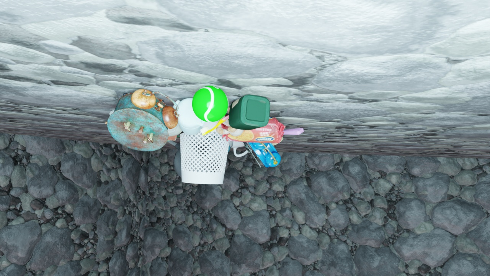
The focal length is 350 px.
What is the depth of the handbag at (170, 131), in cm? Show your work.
Edges: (109, 115), (181, 131)
Real size parallel to the image plane ≈ 19.5 cm
Apparent size = √((181 − 109)² + (131 − 115)²) = 74 px
Depth = focal length × real size ÷ apparent size = 350 × 19.5 ÷ 74 = 92.2 cm
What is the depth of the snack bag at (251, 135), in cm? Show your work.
Edges: (222, 134), (282, 139)
Real size parallel to the image plane ≈ 16.5 cm
Apparent size = √((282 − 222)² + (139 − 134)²) = 60 px
Depth = focal length × real size ÷ apparent size = 350 × 16.5 ÷ 60 = 96.2 cm
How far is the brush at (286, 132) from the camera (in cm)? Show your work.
Edges: (272, 143), (303, 130)
Real size parallel to the image plane ≈ 11.2 cm
Apparent size = √((303 − 272)² + (143 − 130)²) = 34 px
Depth = focal length × real size ÷ apparent size = 350 × 11.2 ÷ 34 = 115.3 cm
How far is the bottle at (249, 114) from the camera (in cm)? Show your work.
Edges: (229, 112), (269, 112)
Real size parallel to the image plane ≈ 8.6 cm
Apparent size = 269 − 229 = 40 px
Depth = focal length × real size ÷ apparent size = 350 × 8.6 ÷ 40 = 75.2 cm
